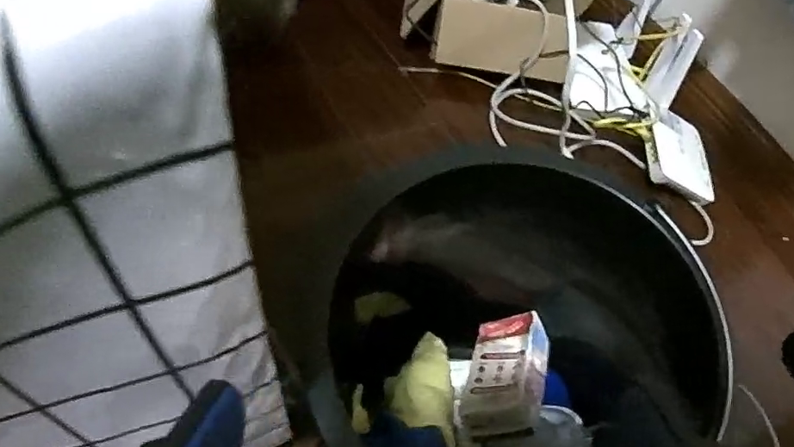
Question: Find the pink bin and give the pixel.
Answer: No pink bin in view, so I can't say.

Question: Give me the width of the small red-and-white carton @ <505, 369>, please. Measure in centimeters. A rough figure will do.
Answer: around 6 centimeters

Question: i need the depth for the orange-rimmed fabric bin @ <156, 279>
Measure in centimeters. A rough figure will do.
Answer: I can't tell, because I don't see any orange-rimmed fabric bin.

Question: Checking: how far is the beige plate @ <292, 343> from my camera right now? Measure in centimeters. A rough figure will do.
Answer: The camera can't see the beige plate from here.

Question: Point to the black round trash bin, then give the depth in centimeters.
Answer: <691, 292>, 29 centimeters

